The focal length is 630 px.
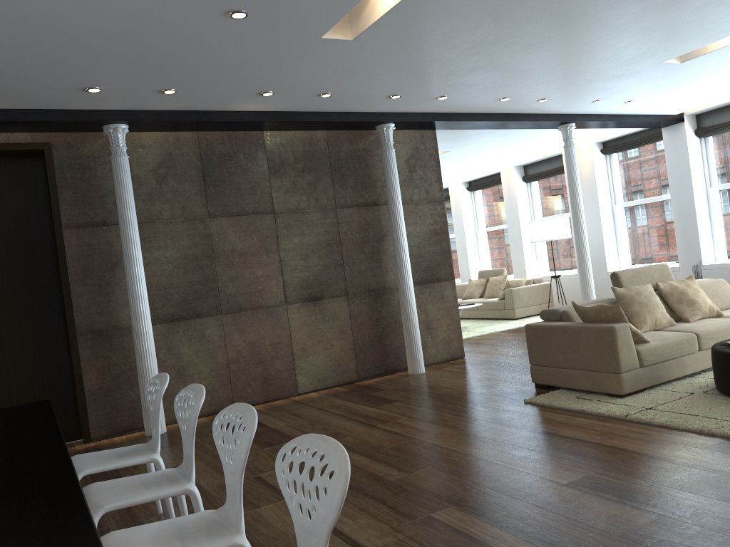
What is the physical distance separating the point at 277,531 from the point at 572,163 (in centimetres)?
698

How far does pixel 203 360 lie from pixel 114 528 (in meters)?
2.90

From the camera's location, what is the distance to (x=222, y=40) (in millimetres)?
4439

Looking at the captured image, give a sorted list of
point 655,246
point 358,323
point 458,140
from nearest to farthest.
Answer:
1. point 358,323
2. point 458,140
3. point 655,246

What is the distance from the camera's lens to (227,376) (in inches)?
256

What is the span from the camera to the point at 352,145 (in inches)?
290

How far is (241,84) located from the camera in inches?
215

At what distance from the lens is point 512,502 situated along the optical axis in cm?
321

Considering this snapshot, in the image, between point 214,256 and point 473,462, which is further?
point 214,256

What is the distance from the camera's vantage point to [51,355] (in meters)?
5.96

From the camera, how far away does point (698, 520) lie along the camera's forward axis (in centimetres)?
275

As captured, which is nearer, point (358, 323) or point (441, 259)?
point (358, 323)

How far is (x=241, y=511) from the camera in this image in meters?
2.20

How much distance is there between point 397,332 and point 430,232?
1.33 meters

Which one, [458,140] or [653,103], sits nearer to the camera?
[653,103]

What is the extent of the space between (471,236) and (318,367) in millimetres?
8542

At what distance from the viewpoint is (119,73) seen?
4815 millimetres

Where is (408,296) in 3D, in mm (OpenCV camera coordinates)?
(496, 266, 7263)

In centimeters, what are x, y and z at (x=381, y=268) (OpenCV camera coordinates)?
(20, -6, 747)

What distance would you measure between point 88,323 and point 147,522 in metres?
2.84

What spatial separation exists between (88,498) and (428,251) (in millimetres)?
5618

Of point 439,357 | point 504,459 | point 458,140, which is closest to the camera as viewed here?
point 504,459

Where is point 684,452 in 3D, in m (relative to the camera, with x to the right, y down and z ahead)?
(1.82, 1.02, 3.60)
